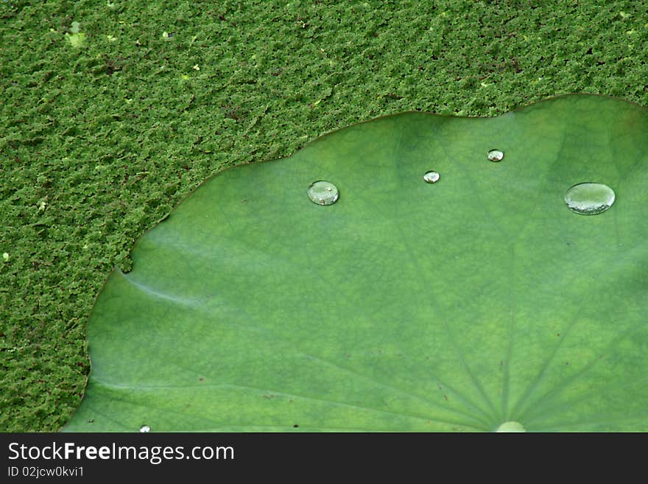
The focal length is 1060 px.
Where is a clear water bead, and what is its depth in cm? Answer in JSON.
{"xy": [589, 198], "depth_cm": 42.3}
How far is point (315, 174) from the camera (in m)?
0.437
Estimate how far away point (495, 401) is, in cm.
39.8
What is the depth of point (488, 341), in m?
0.408
